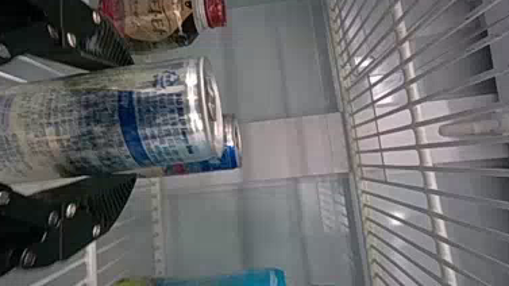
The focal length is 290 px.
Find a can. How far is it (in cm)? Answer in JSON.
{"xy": [130, 118], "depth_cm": 12.8}
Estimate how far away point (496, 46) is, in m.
0.37
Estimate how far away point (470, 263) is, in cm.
37.3
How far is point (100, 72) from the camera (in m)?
0.14
